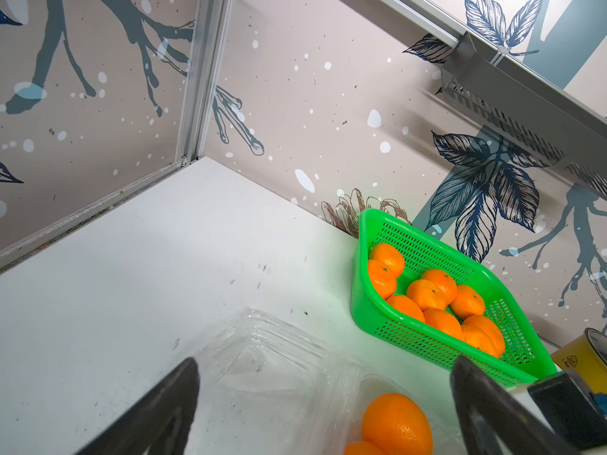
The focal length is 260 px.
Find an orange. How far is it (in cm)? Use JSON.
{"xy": [396, 429], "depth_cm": 26.5}
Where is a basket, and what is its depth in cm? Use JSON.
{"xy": [505, 368], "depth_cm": 37.0}
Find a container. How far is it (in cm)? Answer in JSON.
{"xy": [285, 397], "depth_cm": 30.2}
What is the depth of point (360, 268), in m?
0.39
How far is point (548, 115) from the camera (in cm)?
33.9
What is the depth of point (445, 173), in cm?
57.1
